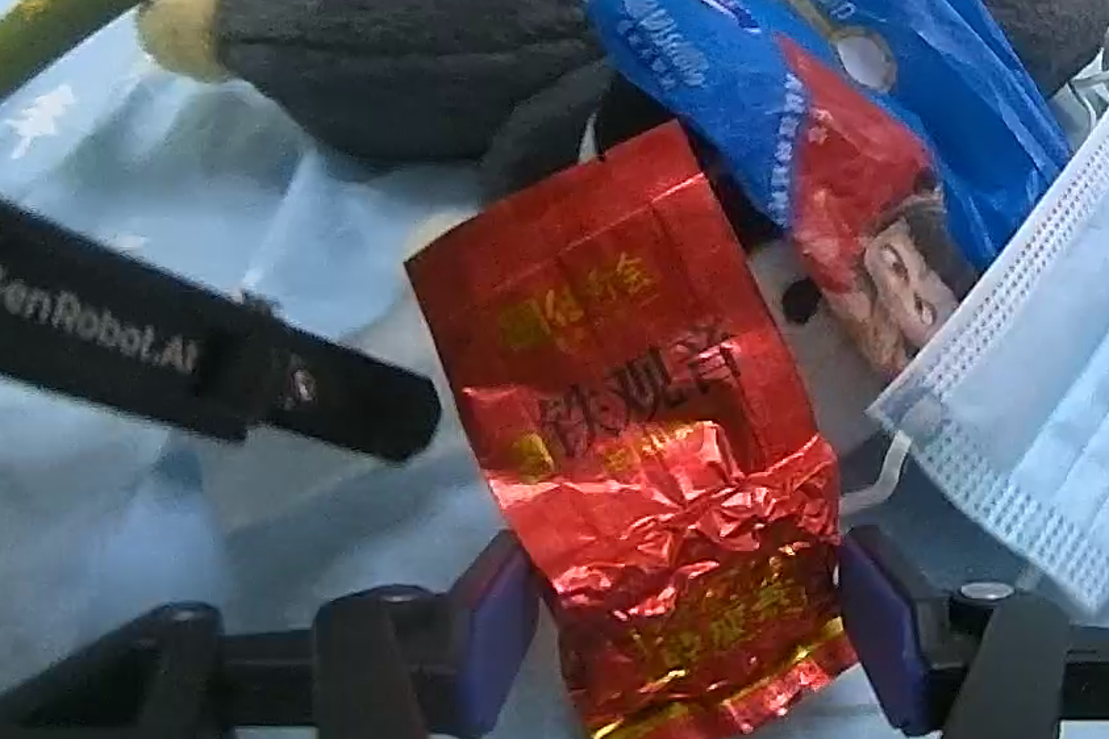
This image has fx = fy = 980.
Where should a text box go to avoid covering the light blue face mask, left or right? Left.
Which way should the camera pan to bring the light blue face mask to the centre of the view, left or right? Right.
